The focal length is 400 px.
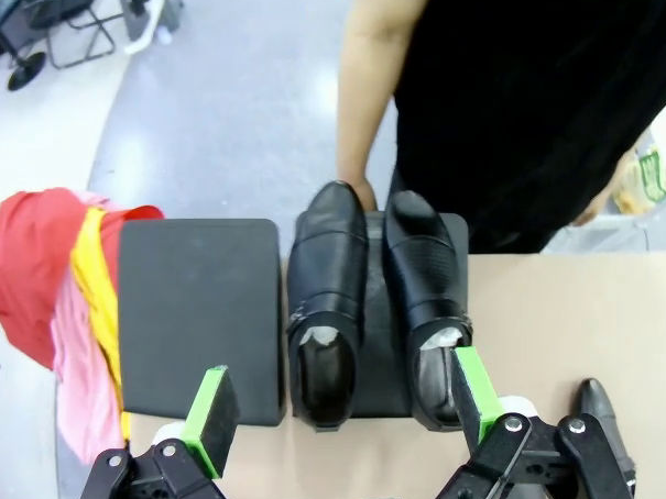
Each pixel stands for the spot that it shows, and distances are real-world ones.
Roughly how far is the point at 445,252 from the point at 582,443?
361 mm

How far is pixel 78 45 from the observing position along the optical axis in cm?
204.5

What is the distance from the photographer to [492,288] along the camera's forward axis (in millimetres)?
570

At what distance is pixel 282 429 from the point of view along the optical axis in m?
0.50

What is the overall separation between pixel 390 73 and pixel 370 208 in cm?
23.2

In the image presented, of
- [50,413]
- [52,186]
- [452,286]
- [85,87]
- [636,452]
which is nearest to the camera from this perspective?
[452,286]

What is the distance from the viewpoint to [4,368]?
1.37 m

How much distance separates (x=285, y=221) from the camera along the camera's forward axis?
1.58 meters

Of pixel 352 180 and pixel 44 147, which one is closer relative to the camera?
pixel 352 180

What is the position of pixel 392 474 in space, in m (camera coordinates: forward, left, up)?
(0.481, -0.081, -0.307)

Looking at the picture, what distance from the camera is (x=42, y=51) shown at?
208.3 cm

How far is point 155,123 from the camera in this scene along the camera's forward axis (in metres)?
1.79

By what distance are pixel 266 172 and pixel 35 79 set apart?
6.360ft

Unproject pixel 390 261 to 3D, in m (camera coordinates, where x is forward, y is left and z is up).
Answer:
(0.443, -0.064, -0.013)

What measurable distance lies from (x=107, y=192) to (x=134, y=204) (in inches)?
7.45

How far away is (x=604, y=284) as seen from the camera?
569mm

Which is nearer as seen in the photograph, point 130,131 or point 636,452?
point 636,452

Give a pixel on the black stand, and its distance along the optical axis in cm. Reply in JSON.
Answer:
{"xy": [197, 314], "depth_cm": 46.0}
